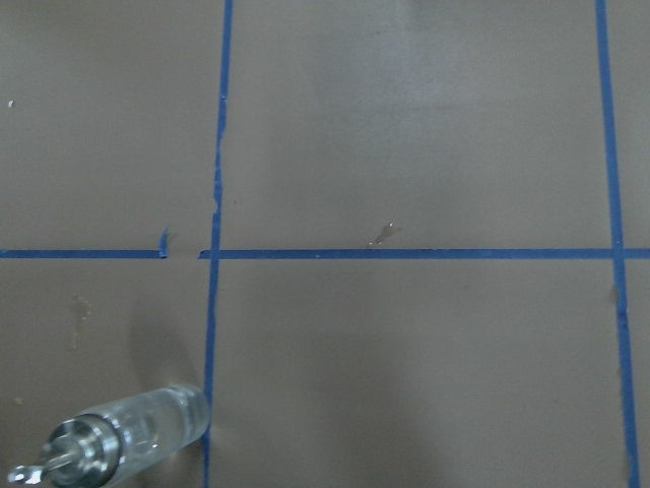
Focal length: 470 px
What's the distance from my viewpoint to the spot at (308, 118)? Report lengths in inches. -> around 20in
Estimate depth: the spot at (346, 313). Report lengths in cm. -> around 48cm
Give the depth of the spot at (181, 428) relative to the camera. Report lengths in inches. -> around 17in
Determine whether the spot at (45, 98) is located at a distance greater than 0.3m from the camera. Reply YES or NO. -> YES
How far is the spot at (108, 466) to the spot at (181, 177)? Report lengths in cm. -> around 30cm
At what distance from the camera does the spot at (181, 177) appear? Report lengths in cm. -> around 53cm
